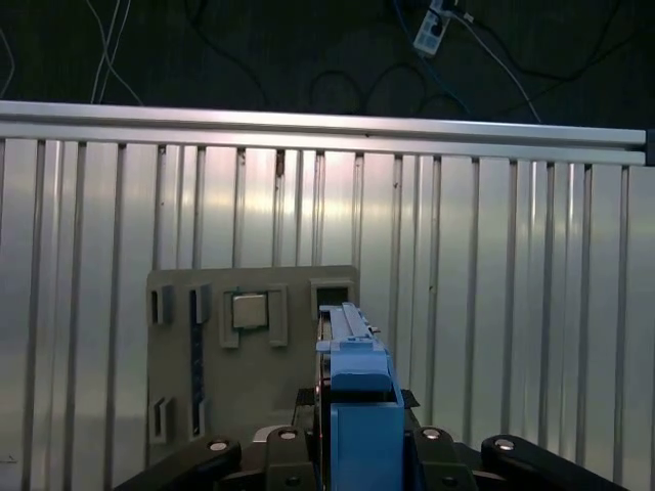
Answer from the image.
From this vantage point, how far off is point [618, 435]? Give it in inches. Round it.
16
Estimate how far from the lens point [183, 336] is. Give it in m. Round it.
0.40
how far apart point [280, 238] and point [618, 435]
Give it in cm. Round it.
40
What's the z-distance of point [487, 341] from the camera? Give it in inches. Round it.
16
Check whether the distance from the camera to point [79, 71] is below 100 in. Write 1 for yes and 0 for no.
1
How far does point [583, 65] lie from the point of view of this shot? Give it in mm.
1292
